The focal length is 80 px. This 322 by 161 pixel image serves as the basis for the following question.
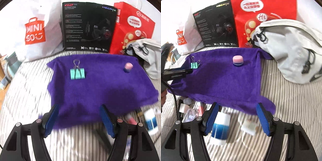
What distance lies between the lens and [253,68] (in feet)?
0.818

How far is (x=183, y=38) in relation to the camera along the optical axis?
266 mm

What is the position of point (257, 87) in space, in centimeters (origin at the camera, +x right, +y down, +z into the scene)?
(3.8, 1.5, 17.7)

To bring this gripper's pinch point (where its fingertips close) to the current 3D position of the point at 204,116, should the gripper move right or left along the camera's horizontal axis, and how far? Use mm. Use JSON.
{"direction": "left", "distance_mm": 39}

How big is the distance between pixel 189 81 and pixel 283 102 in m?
0.332

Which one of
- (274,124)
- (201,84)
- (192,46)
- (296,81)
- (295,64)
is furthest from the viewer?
(192,46)

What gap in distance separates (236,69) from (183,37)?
343mm

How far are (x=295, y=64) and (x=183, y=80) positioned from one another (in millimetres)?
396

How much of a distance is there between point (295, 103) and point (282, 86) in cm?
6.6

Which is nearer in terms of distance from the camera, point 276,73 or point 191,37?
point 276,73

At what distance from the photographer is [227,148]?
0.404 feet

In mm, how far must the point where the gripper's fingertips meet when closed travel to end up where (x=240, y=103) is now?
27

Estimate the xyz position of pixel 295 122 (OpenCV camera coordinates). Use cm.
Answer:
(6.4, 4.6, 6.1)

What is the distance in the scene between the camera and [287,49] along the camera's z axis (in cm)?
15.5

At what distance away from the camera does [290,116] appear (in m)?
0.154

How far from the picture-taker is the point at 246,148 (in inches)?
4.80

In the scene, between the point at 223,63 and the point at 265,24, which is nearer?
the point at 265,24

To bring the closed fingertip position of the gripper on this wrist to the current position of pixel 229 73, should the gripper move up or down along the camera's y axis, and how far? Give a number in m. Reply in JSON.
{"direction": "up", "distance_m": 0.065}

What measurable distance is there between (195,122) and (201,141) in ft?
0.085

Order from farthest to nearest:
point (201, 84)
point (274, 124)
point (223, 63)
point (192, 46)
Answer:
1. point (192, 46)
2. point (223, 63)
3. point (201, 84)
4. point (274, 124)

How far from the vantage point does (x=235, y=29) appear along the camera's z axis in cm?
26.9

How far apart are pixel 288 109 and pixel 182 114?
30.9 cm

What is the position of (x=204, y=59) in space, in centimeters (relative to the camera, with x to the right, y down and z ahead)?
(-16.9, -9.6, 30.8)

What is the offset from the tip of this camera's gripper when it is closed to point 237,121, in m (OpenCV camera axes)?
(-0.003, 0.057, 0.037)

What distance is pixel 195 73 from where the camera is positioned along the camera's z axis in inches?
10.49

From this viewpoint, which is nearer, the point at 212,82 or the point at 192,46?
the point at 212,82

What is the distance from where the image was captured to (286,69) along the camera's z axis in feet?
0.616
